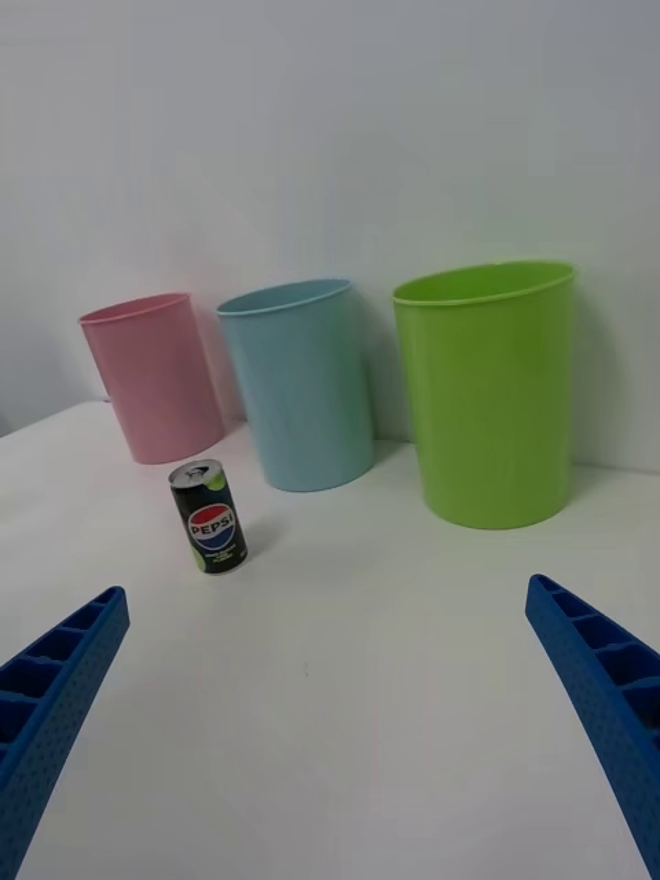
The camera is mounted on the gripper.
Moving the pink bin @ x=154, y=367 which way, left or right, would make it more off-centre in the picture? Answer in JSON.
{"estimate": "left"}
Suppose the planner mirrors the frame horizontally. Which side, right or left, holds the pink bin @ x=154, y=367? Answer in JSON.
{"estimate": "right"}
